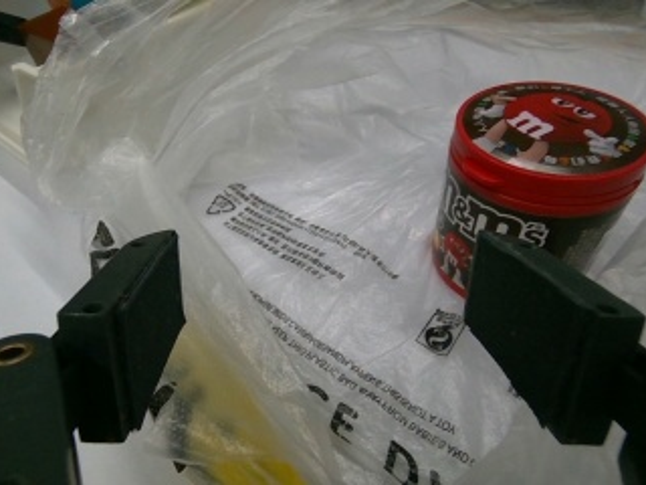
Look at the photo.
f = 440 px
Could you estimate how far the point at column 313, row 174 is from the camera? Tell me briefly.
From the lens, the point at column 313, row 174 is about 26.5 cm away.
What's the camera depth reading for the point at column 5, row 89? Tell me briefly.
Looking through the camera, the point at column 5, row 89 is about 38.4 cm away.
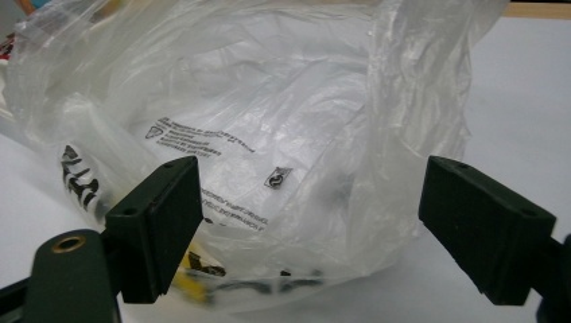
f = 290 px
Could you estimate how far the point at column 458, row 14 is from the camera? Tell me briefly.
From the lens, the point at column 458, row 14 is about 13.6 cm away.
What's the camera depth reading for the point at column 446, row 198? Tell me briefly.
Looking through the camera, the point at column 446, row 198 is about 8.8 cm away.
